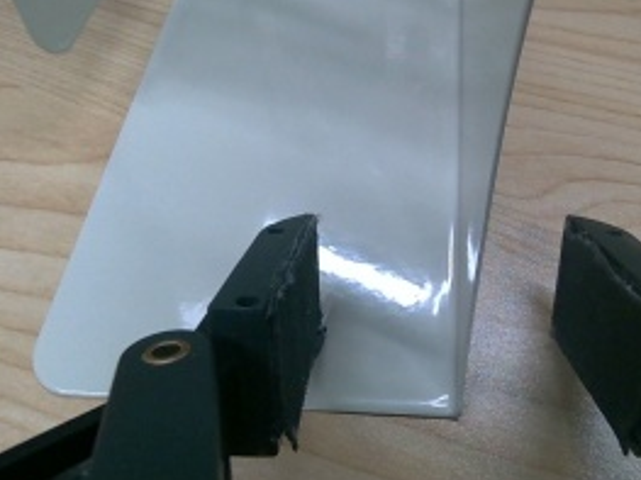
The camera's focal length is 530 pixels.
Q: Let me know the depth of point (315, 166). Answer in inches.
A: Looks like 5 inches.
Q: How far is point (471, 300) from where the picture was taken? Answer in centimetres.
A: 11 centimetres from the camera.
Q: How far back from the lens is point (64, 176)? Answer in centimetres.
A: Roughly 14 centimetres.
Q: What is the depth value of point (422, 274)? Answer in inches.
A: Roughly 4 inches.
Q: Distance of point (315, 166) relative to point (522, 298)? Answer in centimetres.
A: Just about 6 centimetres.
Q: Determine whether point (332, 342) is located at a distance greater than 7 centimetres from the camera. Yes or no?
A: Yes
